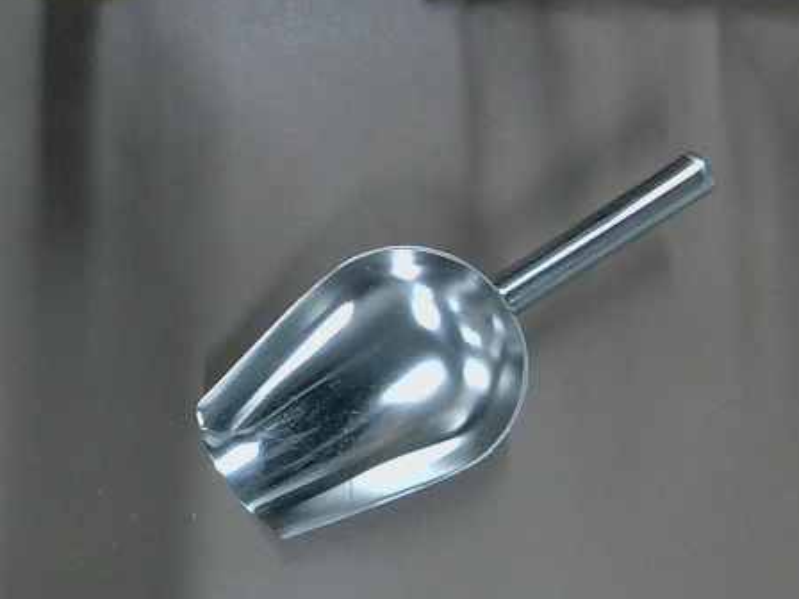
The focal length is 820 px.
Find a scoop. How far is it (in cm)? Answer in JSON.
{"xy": [366, 389], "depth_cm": 35.5}
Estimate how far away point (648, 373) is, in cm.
37.3
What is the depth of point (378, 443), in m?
0.36
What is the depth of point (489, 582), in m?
0.37
